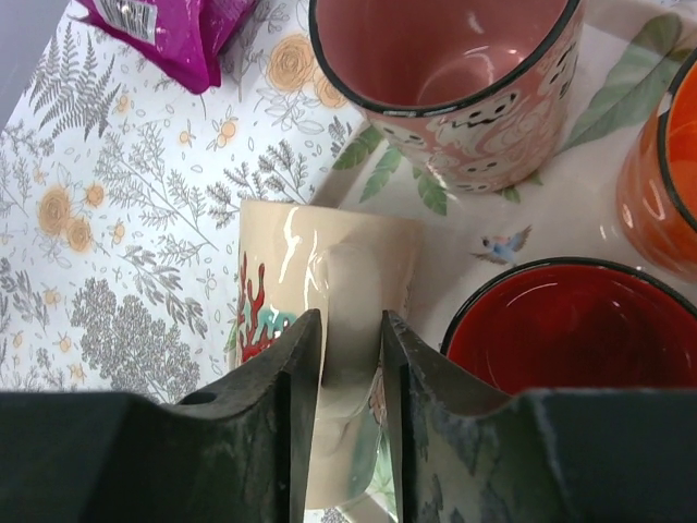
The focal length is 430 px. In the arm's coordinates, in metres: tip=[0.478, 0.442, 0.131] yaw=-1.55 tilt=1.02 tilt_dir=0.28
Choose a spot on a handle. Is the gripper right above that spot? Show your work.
Handle: pixel (346, 267)
Spot straight below the gripper: (347, 321)
Error right in the picture ≈ 0.003 m
Error up in the picture ≈ 0.019 m
Picture right, in the arm's axes = (cos(yaw), sin(yaw)) = (cos(-1.55), sin(-1.55)) = (0.021, -1.000)
Picture up, in the arm's axes = (-sin(yaw), cos(yaw)) = (1.000, 0.021)
Move = error right * picture right + error up * picture up = 0.003 * (0.021, -1.000) + 0.019 * (1.000, 0.021) = (0.019, -0.003) m
Target = tip + move = (0.478, 0.442) + (0.019, -0.003) = (0.497, 0.439) m
Length of the move = sqrt(0.019^2 + (-0.003)^2) = 0.019 m
Lined up (within 0.02 m)? 0.019 < 0.02, so yes
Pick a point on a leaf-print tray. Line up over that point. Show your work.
Leaf-print tray: pixel (635, 43)
Spot straight below the gripper: (347, 321)
Error right in the picture ≈ 0.115 m
Error up in the picture ≈ 0.135 m
Picture right, in the arm's axes = (cos(yaw), sin(yaw)) = (cos(-1.55), sin(-1.55)) = (0.021, -1.000)
Picture up, in the arm's axes = (-sin(yaw), cos(yaw)) = (1.000, 0.021)
Move = error right * picture right + error up * picture up = 0.115 * (0.021, -1.000) + 0.135 * (1.000, 0.021) = (0.137, -0.112) m
Target = tip + move = (0.478, 0.442) + (0.137, -0.112) = (0.615, 0.330) m
Length of the move = sqrt(0.137^2 + (-0.112)^2) = 0.177 m
Lined up before the move (within 0.02 m)? 0.177 >= 0.02, so no
